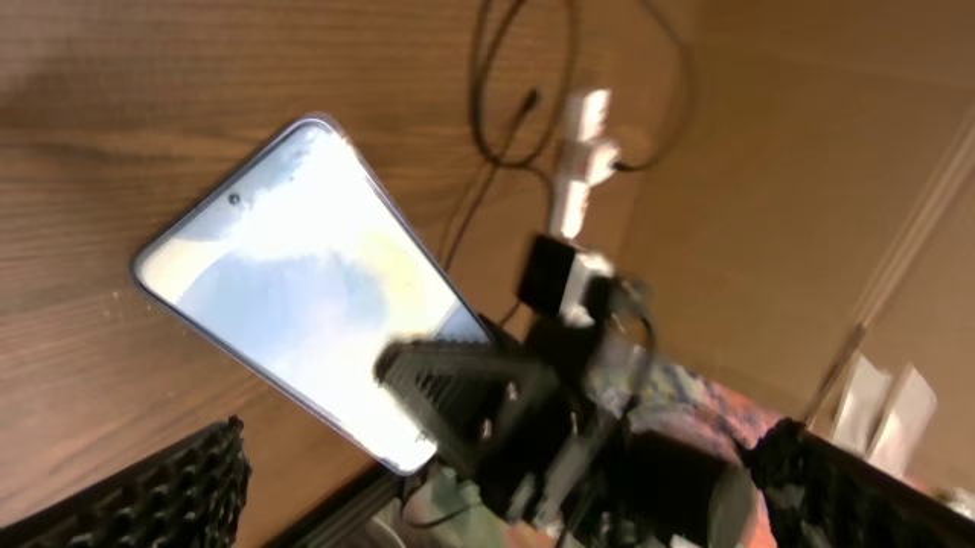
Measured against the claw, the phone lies left.
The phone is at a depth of six inches.
